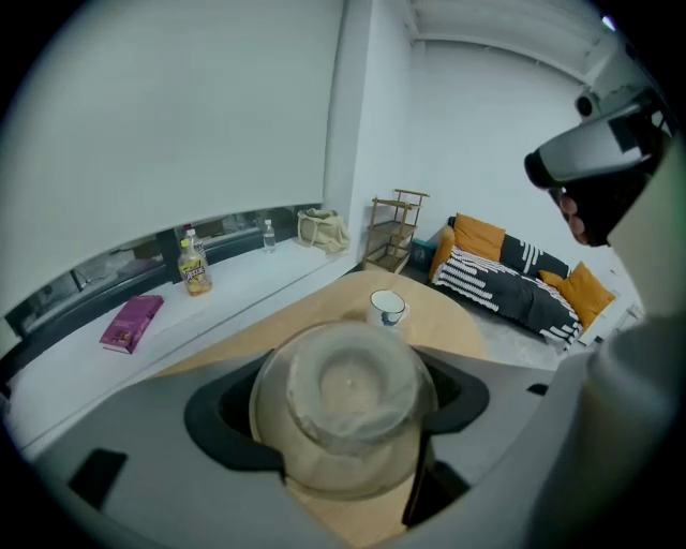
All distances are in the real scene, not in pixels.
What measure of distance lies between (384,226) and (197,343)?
1.49 meters

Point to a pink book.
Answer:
(131, 322)

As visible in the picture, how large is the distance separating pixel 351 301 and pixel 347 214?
0.74 metres

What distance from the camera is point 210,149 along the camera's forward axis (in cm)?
41.8

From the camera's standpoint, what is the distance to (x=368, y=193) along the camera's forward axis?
115.4 centimetres

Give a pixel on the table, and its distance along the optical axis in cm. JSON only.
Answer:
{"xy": [322, 313], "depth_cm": 42.7}

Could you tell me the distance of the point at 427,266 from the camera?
176.3 centimetres

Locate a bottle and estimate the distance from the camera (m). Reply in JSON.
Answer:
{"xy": [194, 269], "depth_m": 0.448}

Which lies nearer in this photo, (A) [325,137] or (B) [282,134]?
(B) [282,134]

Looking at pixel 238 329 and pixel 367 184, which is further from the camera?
pixel 367 184

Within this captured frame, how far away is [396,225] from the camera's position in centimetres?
154.7

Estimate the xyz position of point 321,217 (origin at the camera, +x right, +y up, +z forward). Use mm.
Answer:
(-138, 363, 1018)

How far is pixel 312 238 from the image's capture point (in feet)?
3.20

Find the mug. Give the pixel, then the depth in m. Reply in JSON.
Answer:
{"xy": [386, 308], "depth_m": 0.346}

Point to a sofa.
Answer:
(513,279)

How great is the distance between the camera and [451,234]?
1.22m

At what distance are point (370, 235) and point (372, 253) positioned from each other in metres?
0.27

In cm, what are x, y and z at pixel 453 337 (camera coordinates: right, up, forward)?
(31.2, -18.0, 38.3)

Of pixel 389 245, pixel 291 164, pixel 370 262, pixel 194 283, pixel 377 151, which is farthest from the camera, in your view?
pixel 389 245

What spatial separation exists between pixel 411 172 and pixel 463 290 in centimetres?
138.3

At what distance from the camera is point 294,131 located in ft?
2.20

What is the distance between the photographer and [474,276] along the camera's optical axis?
1.07 metres

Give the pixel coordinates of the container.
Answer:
(345,397)
